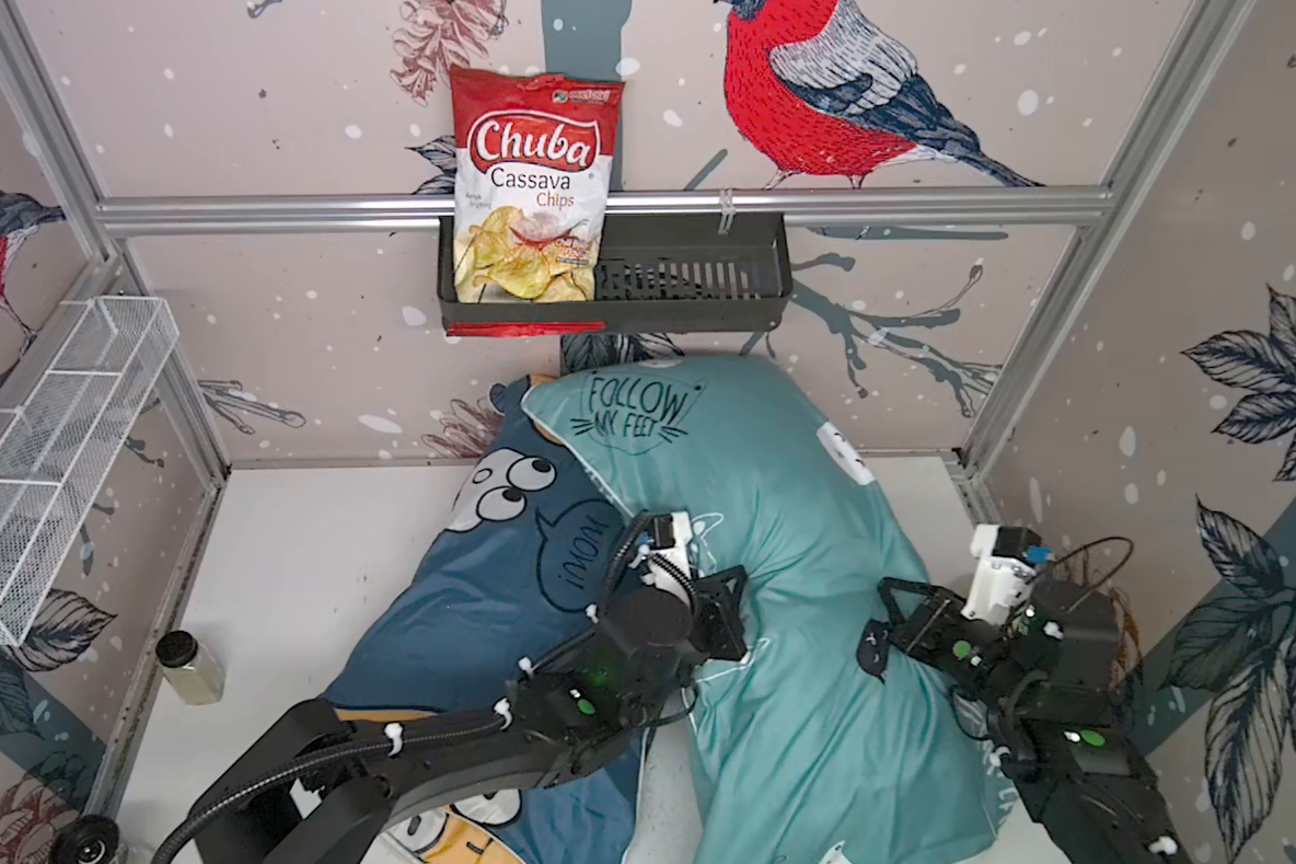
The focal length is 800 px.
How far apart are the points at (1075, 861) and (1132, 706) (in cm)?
52.4
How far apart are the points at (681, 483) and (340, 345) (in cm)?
58.6
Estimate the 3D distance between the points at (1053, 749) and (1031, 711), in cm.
4.4
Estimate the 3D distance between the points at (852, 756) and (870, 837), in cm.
7.7
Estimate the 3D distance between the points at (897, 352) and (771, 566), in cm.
55.0
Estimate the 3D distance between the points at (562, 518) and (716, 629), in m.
0.31
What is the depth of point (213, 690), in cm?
96.9
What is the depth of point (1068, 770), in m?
0.56
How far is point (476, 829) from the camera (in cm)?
84.7
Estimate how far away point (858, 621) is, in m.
0.74
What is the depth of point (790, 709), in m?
0.70
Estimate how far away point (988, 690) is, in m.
0.66
